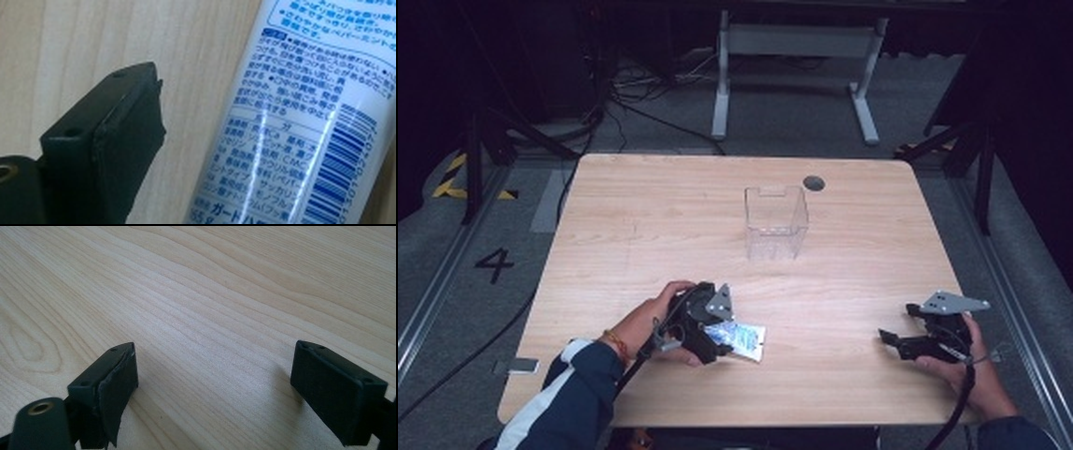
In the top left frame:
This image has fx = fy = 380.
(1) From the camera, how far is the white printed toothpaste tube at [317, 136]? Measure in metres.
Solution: roughly 0.103 meters
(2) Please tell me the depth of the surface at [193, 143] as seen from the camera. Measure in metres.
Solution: roughly 0.131 meters
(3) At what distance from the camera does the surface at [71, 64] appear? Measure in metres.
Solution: roughly 0.148 meters
